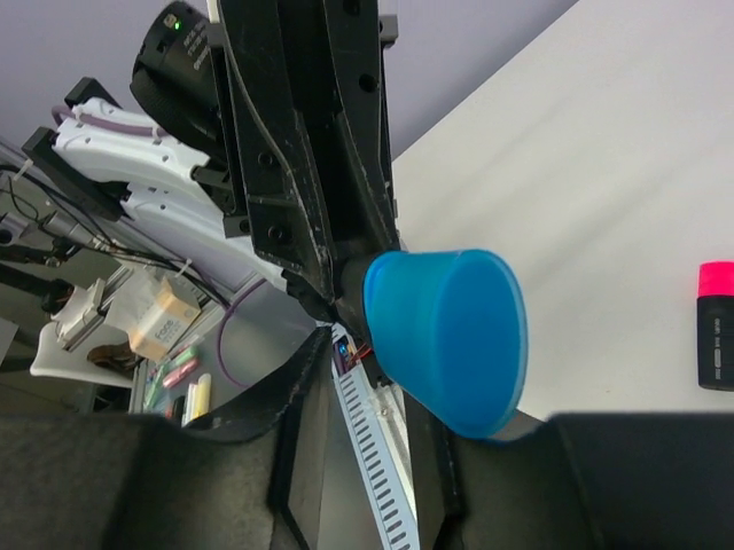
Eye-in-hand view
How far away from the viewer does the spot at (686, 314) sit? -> 37.0 cm
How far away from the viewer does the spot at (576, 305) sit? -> 43.3 cm
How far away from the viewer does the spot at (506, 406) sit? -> 6.5 cm
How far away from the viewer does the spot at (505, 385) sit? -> 6.4 cm
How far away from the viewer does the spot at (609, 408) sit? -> 36.8 cm
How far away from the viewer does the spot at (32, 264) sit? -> 119.6 cm
